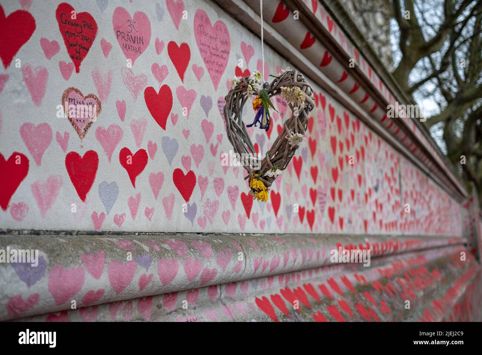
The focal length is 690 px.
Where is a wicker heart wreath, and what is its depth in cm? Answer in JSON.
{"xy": [263, 106], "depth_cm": 132.6}
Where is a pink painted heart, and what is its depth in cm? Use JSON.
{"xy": [214, 43], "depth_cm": 155.1}
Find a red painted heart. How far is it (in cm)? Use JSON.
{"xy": [76, 33], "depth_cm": 116.3}
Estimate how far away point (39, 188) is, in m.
1.092
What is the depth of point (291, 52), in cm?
191.0
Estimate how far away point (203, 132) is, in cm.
147.8
